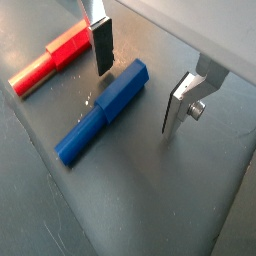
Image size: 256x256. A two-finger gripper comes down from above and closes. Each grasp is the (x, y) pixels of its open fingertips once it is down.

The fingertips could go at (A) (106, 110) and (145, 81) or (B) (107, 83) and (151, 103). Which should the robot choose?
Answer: B

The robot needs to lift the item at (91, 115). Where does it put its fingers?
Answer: [[93, 98], [122, 132]]

